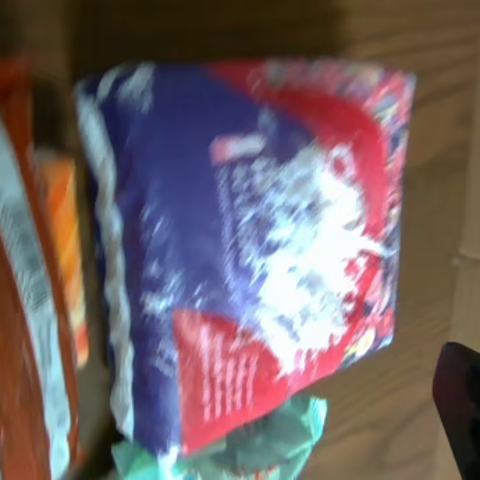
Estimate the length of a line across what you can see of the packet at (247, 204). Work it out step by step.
Real size ≈ 12.6 cm
Edges: (244, 62), (252, 419)
Size in the image = sqrt((252 - 244)^2 + (419 - 62)^2) = 357 px
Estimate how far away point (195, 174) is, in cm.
13.0
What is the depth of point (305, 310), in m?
0.159
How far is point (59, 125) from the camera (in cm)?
15.9
